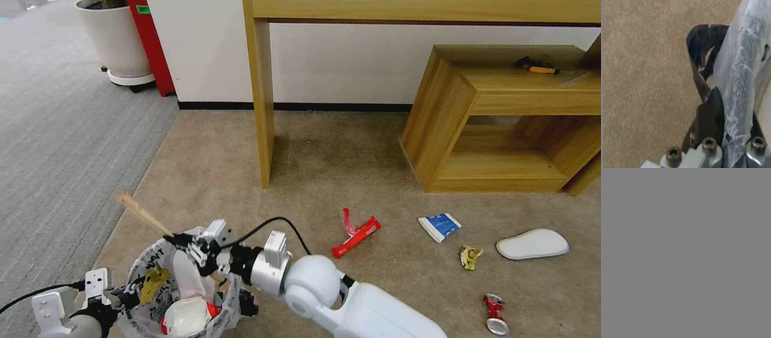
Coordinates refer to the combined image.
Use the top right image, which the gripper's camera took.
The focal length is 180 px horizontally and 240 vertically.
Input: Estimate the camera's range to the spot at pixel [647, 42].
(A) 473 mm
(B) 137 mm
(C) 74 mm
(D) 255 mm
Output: A
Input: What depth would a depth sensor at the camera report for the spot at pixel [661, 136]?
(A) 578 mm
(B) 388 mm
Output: B
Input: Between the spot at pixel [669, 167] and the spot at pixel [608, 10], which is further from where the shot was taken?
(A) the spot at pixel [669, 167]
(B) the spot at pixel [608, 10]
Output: B
